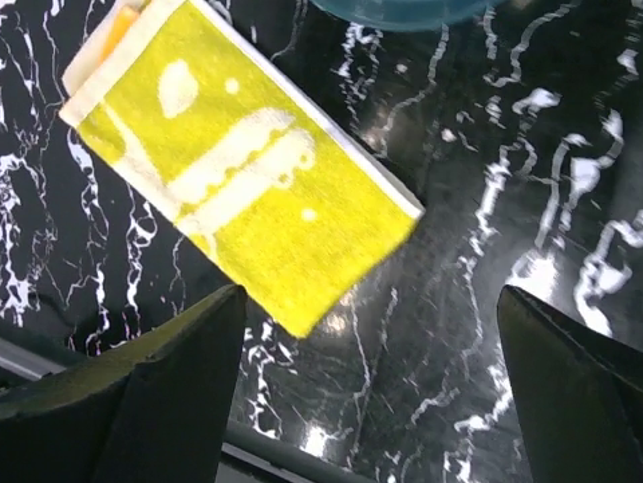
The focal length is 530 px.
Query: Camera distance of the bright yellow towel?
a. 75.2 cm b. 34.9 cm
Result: b
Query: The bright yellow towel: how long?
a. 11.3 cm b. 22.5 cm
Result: b
